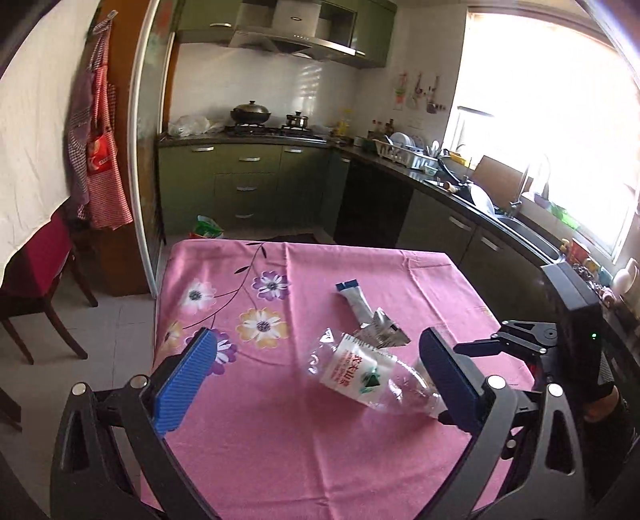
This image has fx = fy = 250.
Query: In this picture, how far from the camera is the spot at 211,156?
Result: 143.5 centimeters
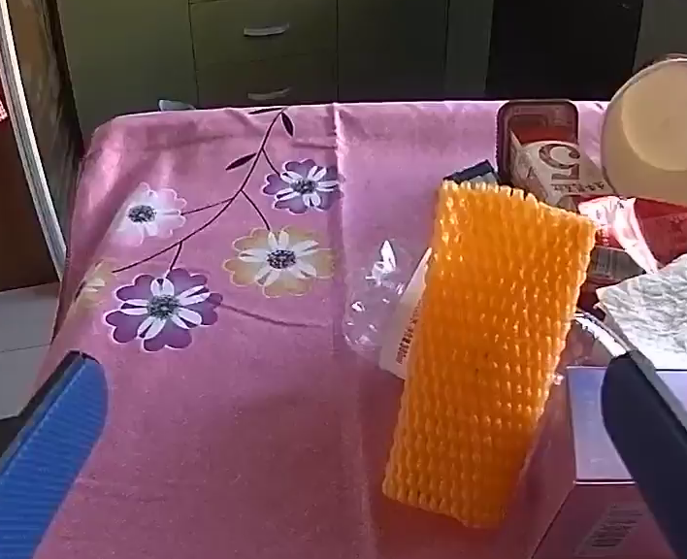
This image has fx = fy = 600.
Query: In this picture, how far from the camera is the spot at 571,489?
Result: 18.7 centimeters
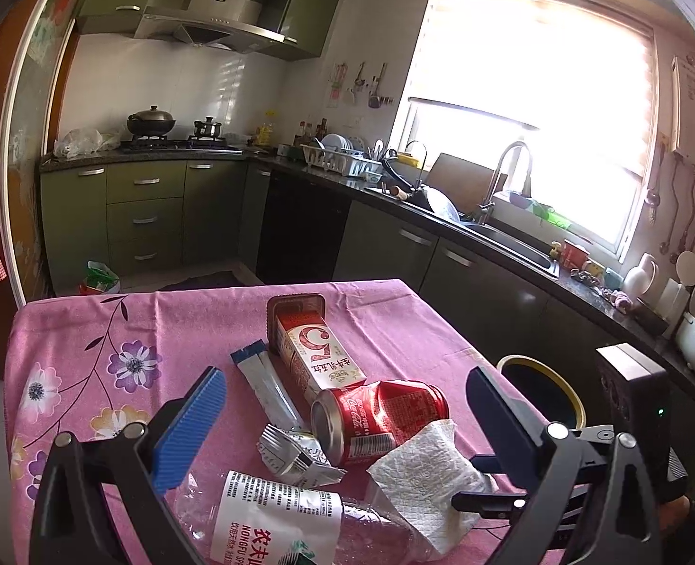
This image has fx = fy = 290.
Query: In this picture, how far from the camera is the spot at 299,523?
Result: 11.6 centimeters
